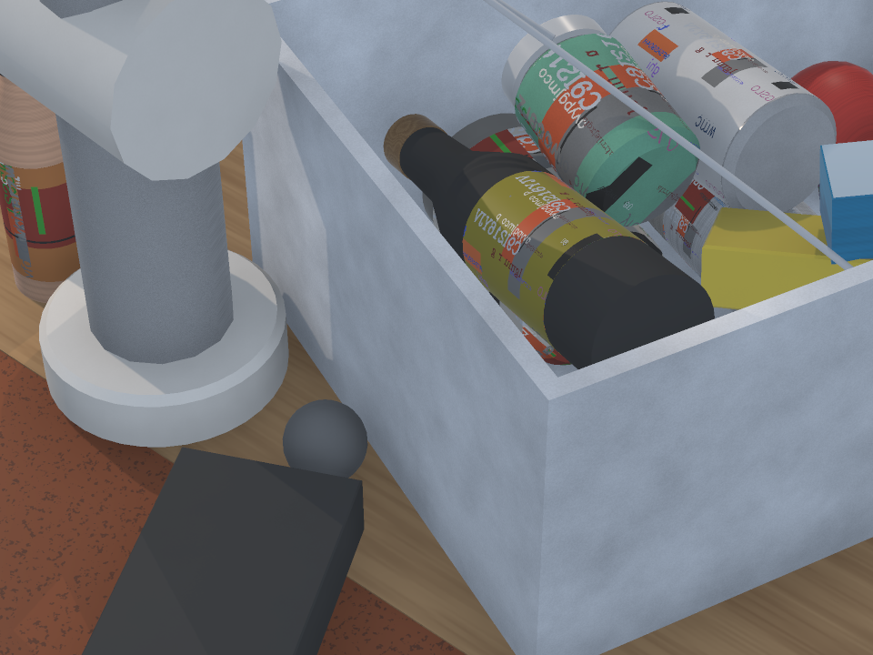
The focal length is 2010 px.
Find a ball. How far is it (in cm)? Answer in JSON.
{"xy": [326, 438], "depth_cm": 92.2}
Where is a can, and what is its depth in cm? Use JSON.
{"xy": [731, 105], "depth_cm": 94.2}
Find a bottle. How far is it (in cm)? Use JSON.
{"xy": [546, 247], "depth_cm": 85.9}
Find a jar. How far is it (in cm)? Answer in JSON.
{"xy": [599, 122], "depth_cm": 91.1}
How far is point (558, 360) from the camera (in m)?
0.986
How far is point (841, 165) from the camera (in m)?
0.892
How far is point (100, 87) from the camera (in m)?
0.820
